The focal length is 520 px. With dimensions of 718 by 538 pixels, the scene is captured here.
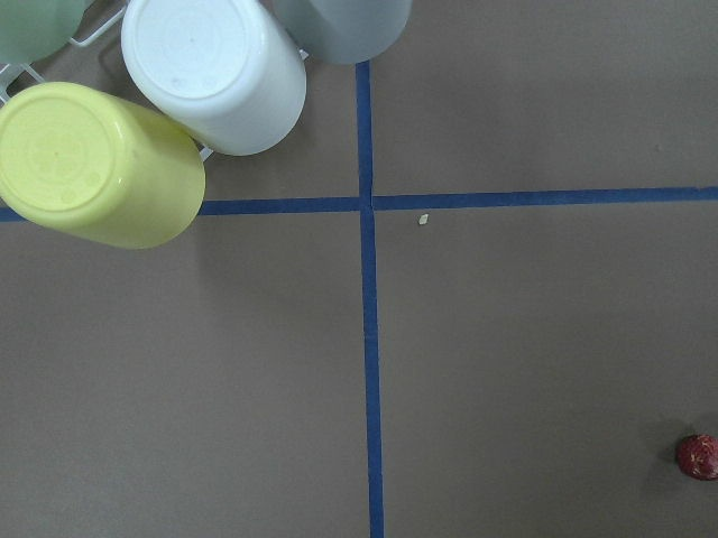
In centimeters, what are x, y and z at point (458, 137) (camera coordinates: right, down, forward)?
(6.8, -9.3, 36.0)

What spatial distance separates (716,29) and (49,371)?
520mm

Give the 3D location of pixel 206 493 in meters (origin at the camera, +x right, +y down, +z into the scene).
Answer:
(-0.107, 0.155, 0.365)

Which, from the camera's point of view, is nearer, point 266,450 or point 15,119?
point 15,119

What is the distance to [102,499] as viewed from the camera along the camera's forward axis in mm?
363

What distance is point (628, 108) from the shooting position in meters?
0.36

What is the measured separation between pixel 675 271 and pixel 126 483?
0.41 metres

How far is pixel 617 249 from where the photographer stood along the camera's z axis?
366 mm

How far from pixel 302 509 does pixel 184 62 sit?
300mm

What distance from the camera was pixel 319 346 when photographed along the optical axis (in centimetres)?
36.3

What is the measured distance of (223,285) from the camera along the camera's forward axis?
35.9cm

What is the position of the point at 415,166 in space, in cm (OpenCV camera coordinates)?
(3.9, -7.3, 36.0)

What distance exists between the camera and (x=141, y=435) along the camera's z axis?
0.36 m

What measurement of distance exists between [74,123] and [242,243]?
16.6 cm

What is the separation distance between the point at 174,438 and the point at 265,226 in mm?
160

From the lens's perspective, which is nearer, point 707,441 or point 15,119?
point 15,119

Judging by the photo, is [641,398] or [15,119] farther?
[641,398]

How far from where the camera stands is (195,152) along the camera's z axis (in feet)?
0.90

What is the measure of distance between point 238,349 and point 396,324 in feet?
0.36

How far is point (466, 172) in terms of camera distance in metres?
0.36

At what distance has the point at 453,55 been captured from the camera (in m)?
0.36
